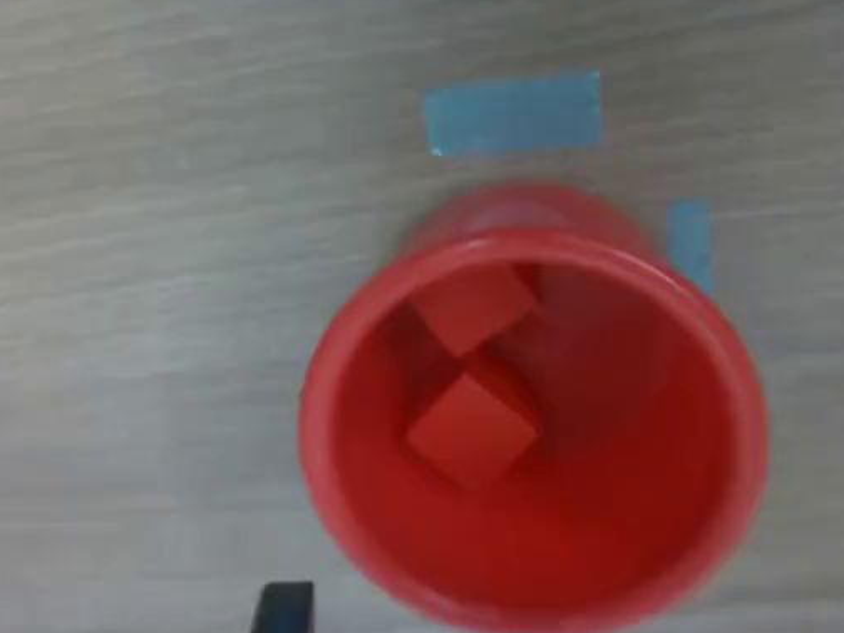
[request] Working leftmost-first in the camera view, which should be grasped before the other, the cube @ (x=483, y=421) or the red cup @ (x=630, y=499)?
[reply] the cube
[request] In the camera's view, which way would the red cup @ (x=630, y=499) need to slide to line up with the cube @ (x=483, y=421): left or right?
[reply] left
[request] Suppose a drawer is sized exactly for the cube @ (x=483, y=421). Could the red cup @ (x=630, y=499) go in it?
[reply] no
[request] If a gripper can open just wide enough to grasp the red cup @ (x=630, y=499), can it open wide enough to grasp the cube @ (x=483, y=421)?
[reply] yes
